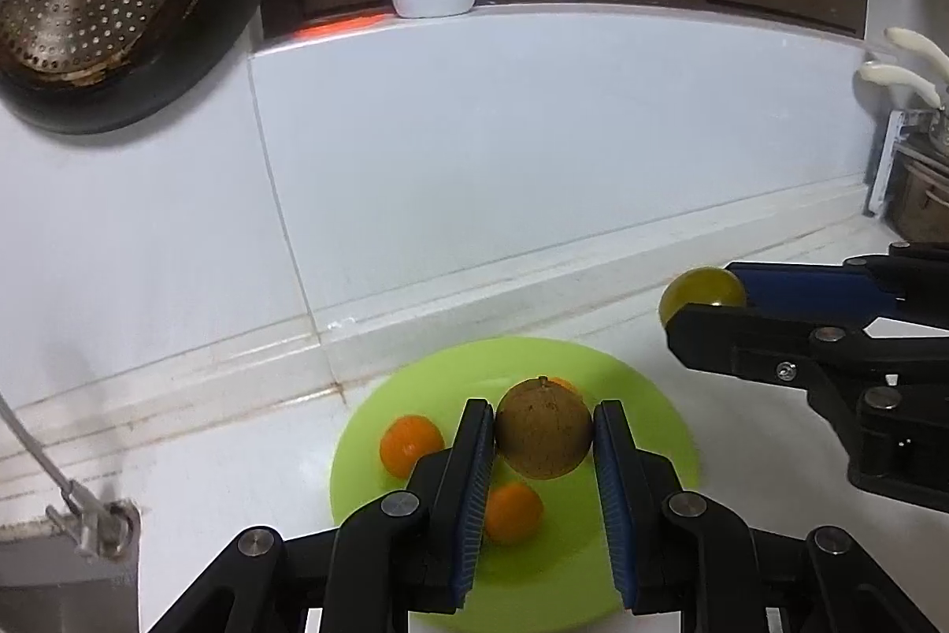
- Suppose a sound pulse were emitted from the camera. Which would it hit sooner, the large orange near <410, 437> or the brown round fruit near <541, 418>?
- The brown round fruit
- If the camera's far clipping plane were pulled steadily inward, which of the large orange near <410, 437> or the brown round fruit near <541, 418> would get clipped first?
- The large orange
